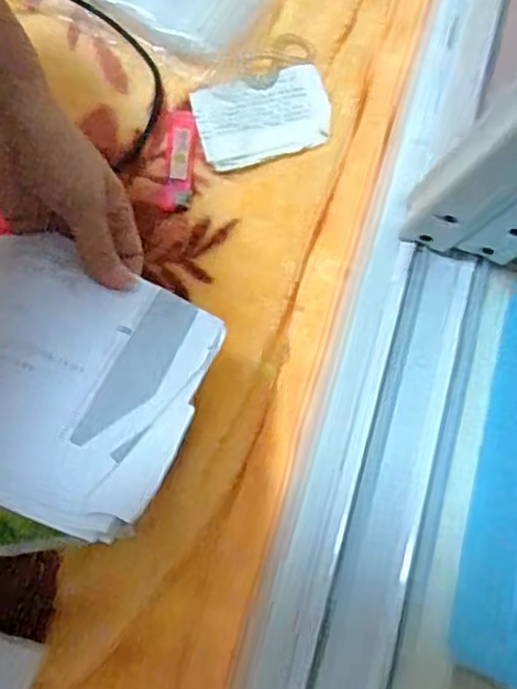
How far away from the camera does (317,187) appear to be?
0.517m

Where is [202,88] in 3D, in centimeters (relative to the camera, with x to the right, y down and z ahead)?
(-4.3, -19.9, 52.0)

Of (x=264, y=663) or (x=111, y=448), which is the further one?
(x=264, y=663)

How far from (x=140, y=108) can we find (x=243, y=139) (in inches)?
3.28

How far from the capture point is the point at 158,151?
502 mm

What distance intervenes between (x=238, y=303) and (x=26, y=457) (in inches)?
8.69

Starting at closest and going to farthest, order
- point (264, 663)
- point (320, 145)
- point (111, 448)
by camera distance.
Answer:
point (111, 448), point (264, 663), point (320, 145)

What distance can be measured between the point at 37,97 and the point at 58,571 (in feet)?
0.920

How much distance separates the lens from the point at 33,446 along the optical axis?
11.96 inches

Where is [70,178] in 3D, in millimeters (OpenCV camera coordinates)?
(-101, -90, 359)

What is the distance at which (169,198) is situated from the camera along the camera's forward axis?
497 mm

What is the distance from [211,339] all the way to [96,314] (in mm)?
63

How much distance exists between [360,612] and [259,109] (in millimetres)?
350

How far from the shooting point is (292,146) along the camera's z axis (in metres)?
0.519

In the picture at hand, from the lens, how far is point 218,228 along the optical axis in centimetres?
50.1

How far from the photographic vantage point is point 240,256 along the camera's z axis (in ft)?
1.624

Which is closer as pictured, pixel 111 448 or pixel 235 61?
pixel 111 448

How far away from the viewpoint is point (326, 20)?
22.04 inches

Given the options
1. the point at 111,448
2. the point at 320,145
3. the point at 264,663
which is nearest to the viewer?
the point at 111,448

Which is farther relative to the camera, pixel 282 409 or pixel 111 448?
pixel 282 409

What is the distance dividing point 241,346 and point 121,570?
161mm

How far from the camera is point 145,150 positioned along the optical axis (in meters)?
0.503

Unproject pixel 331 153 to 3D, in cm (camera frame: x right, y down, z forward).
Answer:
(5.3, -14.6, 52.4)
